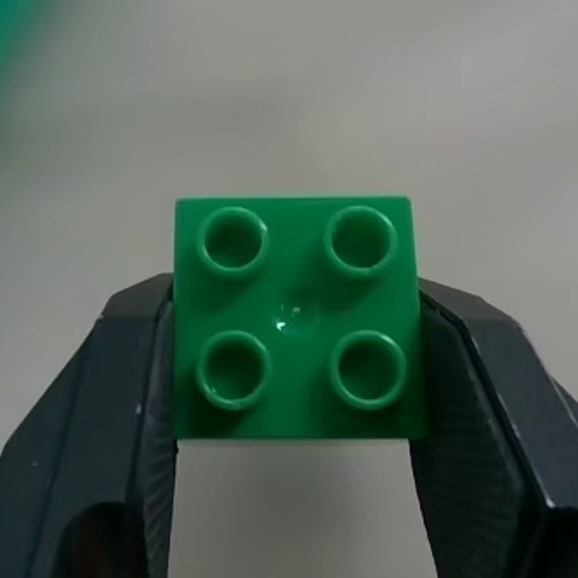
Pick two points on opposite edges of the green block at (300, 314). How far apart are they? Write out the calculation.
Actual span ~ 3.1 cm
Opposite edges: (300, 198), (300, 438)
Span in the image = 438 - 198 = 240 px
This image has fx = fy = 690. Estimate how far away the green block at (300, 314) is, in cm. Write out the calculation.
Depth = focal length * actual span / span in the image = 690 * 3.1 / 240 = 8.9 cm
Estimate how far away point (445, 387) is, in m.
0.08
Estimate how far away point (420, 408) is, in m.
0.08
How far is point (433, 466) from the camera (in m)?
0.08
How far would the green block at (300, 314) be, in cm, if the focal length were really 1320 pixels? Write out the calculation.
Depth = focal length * actual span / span in the image = 1320 * 3.1 / 240 = 17.1 cm
